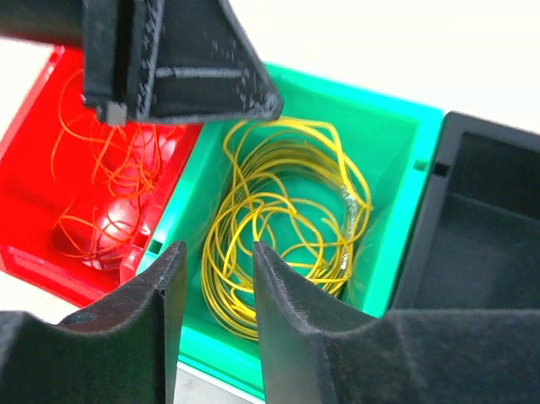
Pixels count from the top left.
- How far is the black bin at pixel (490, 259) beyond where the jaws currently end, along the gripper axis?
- 43 mm more.
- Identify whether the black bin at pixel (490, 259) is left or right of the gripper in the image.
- Confirmed: right.
